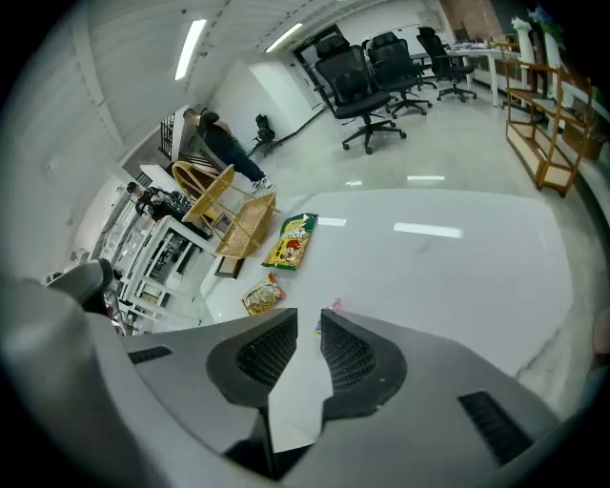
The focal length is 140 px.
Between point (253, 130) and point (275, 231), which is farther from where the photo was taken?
point (253, 130)

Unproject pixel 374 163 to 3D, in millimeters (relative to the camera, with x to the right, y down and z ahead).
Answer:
(560, -631, 1077)

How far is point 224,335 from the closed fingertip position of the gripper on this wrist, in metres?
0.06

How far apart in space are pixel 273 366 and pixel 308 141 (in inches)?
119.82

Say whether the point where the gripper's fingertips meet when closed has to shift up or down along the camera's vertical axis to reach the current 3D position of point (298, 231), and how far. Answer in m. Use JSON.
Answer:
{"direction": "up", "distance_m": 0.071}

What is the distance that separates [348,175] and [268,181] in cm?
129.9

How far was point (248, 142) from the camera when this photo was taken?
13.779 feet

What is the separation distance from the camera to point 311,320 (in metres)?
0.23

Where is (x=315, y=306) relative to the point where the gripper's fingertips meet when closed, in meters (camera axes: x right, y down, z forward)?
(0.022, 0.069, 0.137)

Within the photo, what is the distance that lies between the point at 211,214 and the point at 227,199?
1.700 ft

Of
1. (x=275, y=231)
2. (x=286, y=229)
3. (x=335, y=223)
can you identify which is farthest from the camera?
(x=275, y=231)

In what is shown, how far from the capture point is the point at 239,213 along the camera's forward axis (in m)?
0.58

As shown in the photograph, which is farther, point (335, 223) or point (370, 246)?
point (335, 223)

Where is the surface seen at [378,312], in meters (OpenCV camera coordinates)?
(0.105, 0.110, 0.187)

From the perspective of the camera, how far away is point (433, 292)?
0.16 m

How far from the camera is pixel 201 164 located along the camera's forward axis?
13.767 ft

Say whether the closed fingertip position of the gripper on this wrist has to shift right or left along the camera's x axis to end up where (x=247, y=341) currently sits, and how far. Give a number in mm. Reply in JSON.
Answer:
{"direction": "left", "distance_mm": 22}

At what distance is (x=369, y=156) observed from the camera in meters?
1.16

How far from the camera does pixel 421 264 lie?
0.19 metres

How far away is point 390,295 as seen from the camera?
191mm

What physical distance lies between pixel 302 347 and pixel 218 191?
16.53 inches

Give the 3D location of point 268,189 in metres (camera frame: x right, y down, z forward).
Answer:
(-0.580, -0.721, 2.020)

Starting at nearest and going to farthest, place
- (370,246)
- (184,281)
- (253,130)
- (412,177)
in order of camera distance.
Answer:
1. (370,246)
2. (412,177)
3. (184,281)
4. (253,130)

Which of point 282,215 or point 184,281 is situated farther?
point 184,281

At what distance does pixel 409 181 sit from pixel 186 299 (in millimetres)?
2545

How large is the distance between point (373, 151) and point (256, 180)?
1.72m

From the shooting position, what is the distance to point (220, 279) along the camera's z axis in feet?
1.54
